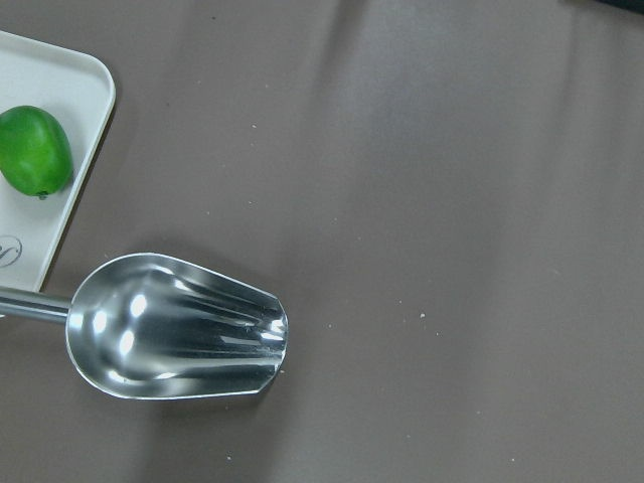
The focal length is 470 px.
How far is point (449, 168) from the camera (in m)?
0.378
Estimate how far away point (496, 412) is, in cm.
34.6
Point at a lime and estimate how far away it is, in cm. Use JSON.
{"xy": [34, 145], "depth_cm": 33.5}
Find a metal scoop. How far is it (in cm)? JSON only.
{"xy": [162, 327], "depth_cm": 33.6}
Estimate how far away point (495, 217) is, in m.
0.371
